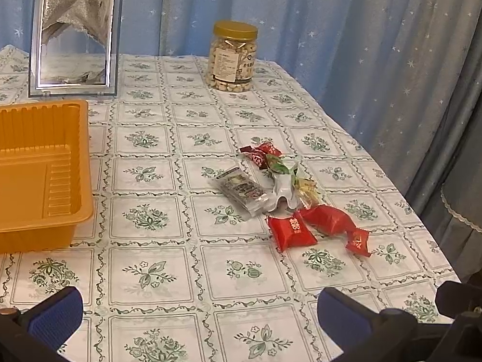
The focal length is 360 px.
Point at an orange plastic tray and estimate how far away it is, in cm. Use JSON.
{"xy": [5, 183], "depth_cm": 44.1}
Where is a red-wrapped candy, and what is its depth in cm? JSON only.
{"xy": [288, 231], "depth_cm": 40.1}
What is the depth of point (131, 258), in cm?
37.7
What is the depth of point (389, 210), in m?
0.494
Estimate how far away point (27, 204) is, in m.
0.419
